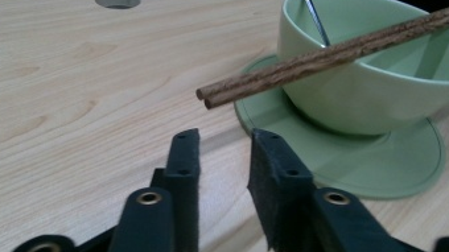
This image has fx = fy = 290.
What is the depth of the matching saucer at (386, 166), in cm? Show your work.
True span ≈ 13.8 cm
Opposite edges: (245, 127), (443, 168)
Span in the image = sqrt((443 - 245)^2 + (168 - 127)^2) = 202 px
Depth = focal length * true span / span in the image = 290 * 13.8 / 202 = 19.8 cm
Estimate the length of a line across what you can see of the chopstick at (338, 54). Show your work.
True span ≈ 1.0 cm
Opposite edges: (335, 44), (341, 64)
Span in the image = sqrt((341 - 335)^2 + (64 - 44)^2) = 21 px
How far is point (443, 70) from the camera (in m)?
0.190
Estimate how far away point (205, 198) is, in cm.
16.2
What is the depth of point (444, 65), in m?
0.190
